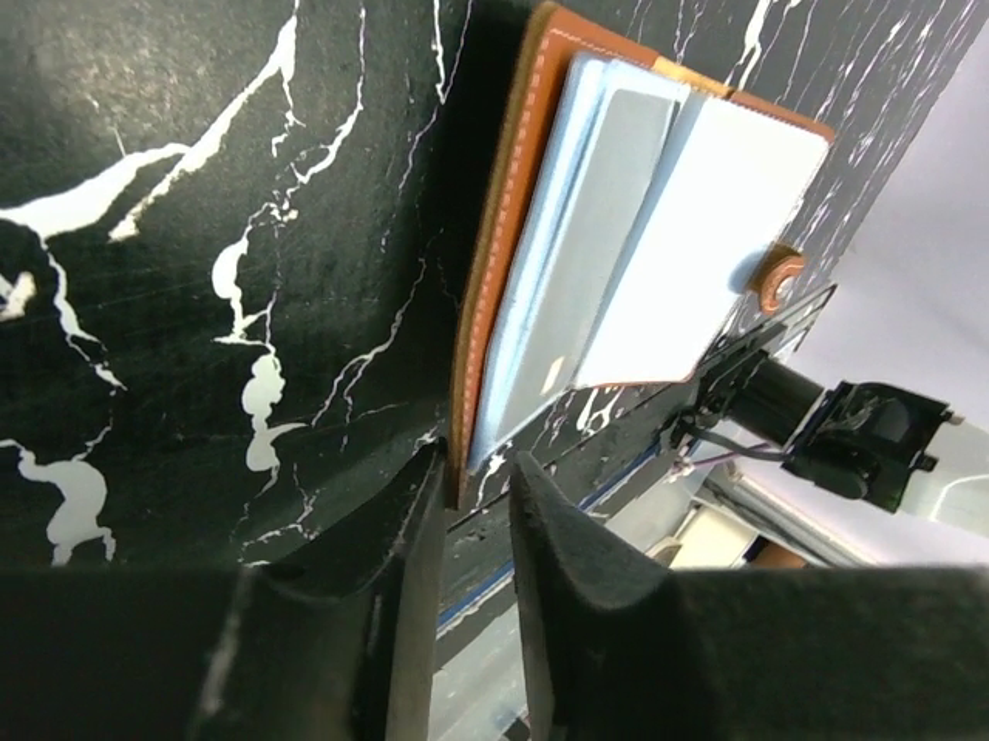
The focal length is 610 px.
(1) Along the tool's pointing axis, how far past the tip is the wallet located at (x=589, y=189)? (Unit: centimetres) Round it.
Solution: About 3 centimetres along the axis.
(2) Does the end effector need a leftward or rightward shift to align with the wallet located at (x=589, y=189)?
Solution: The answer is right.
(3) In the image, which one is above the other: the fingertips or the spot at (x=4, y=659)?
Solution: In the image, the fingertips are above the spot at (x=4, y=659).
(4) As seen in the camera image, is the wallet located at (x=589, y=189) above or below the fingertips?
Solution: In the camera image, the wallet located at (x=589, y=189) is above the fingertips.
